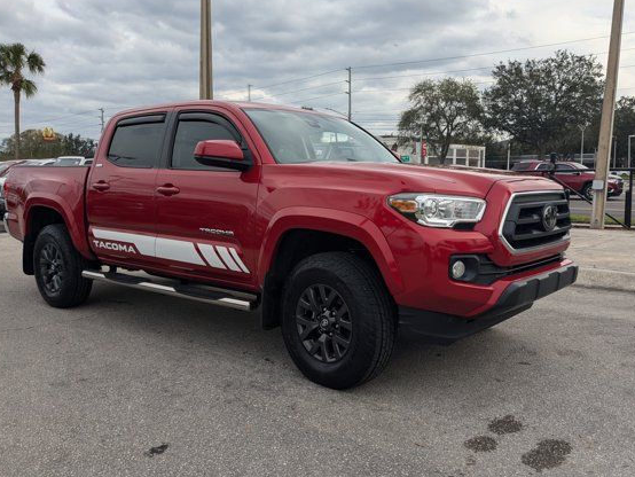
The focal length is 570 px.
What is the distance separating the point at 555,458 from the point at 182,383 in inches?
91.7

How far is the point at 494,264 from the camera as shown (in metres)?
3.31

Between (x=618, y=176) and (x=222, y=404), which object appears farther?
(x=618, y=176)

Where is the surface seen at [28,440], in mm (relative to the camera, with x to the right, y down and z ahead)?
(-1529, 1070, 3070)

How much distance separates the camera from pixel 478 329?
3385 millimetres

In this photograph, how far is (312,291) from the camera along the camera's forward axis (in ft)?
12.2

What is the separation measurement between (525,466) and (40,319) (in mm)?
4597

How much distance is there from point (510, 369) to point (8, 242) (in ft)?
34.5

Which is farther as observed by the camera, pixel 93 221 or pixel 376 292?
pixel 93 221

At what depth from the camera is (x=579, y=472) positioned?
2661mm

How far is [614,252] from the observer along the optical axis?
8.11 metres

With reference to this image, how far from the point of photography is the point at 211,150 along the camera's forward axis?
12.8 feet

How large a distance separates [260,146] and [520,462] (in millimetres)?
2637

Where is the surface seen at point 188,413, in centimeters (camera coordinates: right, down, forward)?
(-76, 103, 338)

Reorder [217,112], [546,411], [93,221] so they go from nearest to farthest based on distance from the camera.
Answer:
[546,411]
[217,112]
[93,221]

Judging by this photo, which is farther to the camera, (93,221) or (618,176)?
(618,176)

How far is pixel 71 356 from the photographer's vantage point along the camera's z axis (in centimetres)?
442

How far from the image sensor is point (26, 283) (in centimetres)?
731

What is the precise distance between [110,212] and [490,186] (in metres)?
3.38

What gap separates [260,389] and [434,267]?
1424 mm

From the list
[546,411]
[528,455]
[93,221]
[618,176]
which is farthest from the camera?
[618,176]

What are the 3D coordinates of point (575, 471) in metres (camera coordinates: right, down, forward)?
(1.23, 1.11, 2.67)

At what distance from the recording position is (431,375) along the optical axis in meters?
3.92
